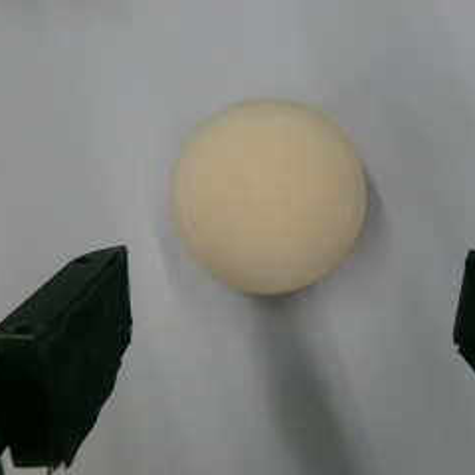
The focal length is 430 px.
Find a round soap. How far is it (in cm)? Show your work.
Location: (268, 187)
Edges: (171, 196), (365, 196)
Apparent size = 365 - 171 = 194 px
Physical size: about 6.2 cm
Distance from the camera = focal length * physical size / apparent size = 430 * 6.2 / 194 = 13.7 cm
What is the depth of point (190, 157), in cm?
14.1
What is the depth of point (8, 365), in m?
0.060
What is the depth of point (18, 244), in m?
0.174
